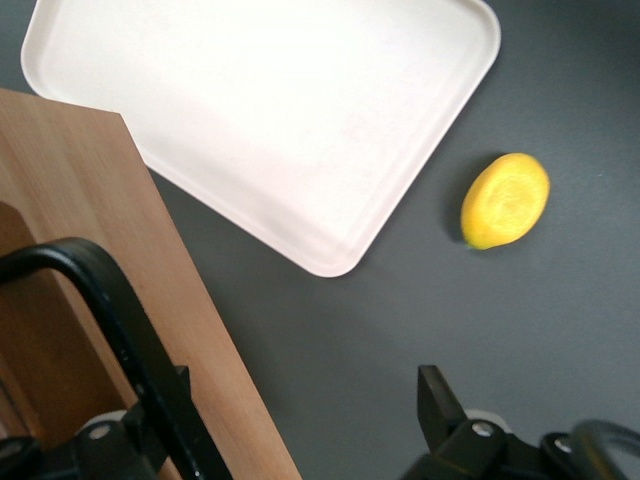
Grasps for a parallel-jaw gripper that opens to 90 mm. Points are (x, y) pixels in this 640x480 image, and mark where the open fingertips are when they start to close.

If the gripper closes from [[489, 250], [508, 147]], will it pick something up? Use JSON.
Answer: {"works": true}

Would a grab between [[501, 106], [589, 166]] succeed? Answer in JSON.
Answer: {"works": false, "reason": "misses"}

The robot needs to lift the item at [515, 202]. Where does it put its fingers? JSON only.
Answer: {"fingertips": [[459, 173], [533, 228]]}

